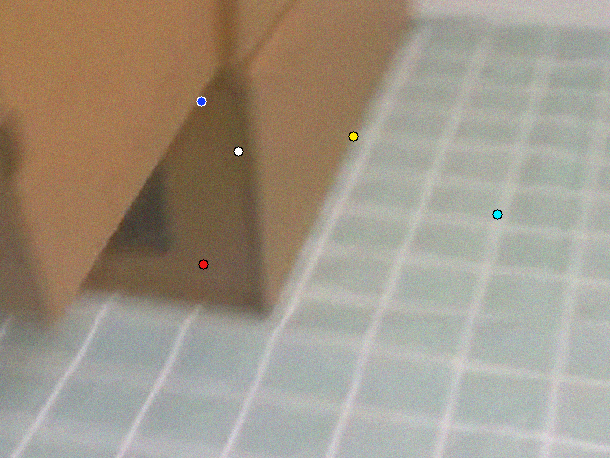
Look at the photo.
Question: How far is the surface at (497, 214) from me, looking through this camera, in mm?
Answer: roughly 649 millimetres

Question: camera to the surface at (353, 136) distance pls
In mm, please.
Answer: roughly 725 millimetres

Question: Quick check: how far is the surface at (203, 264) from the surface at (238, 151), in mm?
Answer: roughly 78 millimetres

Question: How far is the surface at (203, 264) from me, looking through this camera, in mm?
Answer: roughly 577 millimetres

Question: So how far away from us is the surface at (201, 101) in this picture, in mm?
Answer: roughly 513 millimetres

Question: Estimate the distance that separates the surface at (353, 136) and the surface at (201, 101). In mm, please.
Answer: roughly 226 millimetres

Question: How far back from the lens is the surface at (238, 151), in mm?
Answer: roughly 526 millimetres

